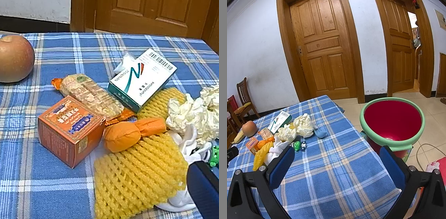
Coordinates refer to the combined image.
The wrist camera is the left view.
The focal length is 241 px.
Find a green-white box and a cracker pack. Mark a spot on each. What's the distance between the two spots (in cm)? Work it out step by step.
Green-white box: at (142, 77), depth ≈ 29.2 cm
Cracker pack: at (88, 95), depth ≈ 29.0 cm
Gap in the image plane ≈ 7.0 cm
Depth gap = 29.2 - 29.0 = 0.2 cm
Distance = √(gap in the image plane² + depth gap²) = √(7.0² + 0.2²) = 7.0 cm
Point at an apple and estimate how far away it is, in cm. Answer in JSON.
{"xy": [9, 58], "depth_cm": 29.5}
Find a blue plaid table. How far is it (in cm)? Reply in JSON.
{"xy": [12, 130], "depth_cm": 26.5}
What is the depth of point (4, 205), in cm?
19.3
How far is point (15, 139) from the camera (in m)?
0.253
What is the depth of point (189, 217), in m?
0.189
